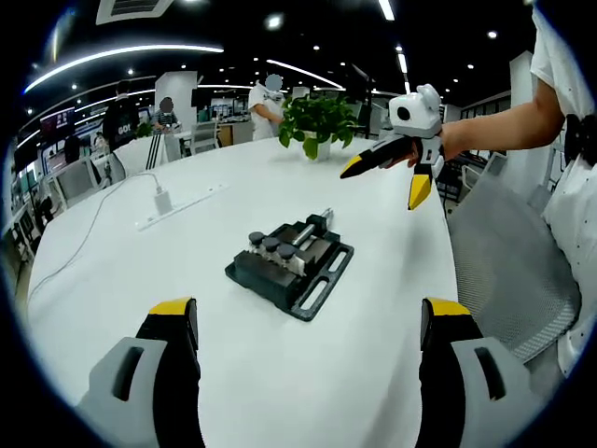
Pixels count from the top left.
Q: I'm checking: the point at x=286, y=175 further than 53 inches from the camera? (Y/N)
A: N
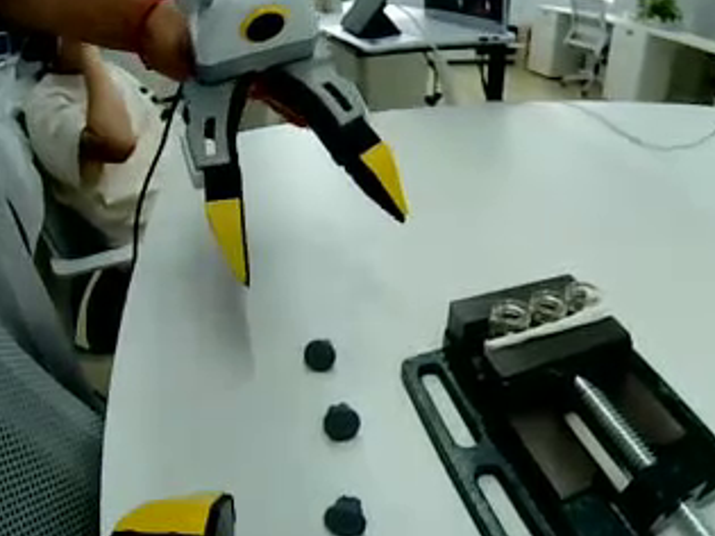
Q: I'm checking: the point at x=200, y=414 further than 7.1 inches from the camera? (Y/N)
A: Y
